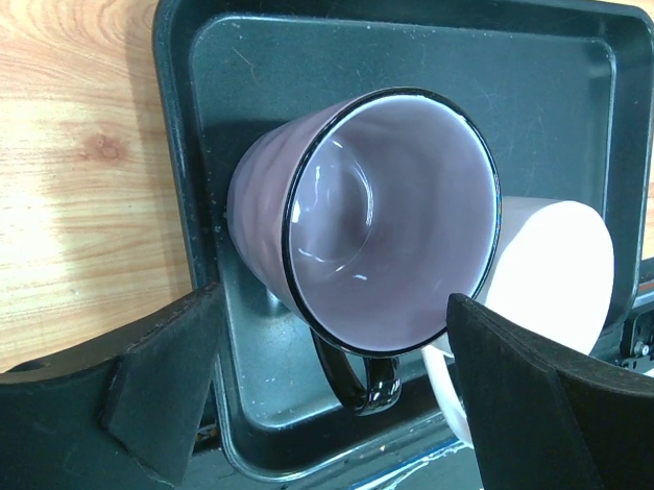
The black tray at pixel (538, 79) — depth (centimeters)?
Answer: It's about 27 centimeters away.
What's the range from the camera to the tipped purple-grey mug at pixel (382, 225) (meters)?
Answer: 0.21 meters from the camera.
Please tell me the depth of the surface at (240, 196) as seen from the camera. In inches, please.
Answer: Its depth is about 6 inches.
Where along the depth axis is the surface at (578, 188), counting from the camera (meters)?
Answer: Around 0.31 meters.
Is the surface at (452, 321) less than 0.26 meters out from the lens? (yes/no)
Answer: yes
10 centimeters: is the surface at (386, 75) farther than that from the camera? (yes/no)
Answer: yes
